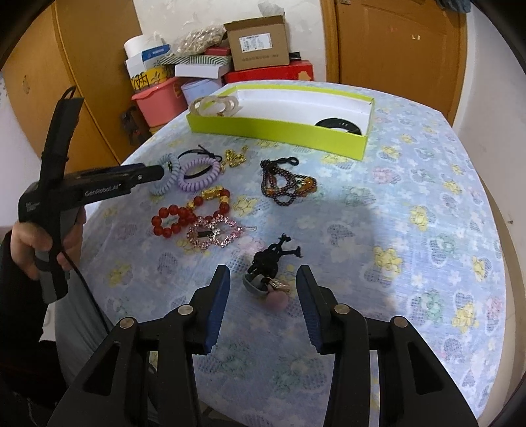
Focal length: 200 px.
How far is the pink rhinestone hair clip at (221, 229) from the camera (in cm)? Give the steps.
Actual span ≈ 5.8 cm
Opposite edges: (186, 235), (249, 226)
Span in pixels = sqrt((249 - 186)^2 + (235 - 226)^2) = 64 px
Distance from the camera = focal length * actual span / span in pixels = 200 * 5.8 / 64 = 18.1 cm
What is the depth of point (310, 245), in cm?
15.5
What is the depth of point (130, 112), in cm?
70.4
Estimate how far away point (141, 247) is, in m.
0.179
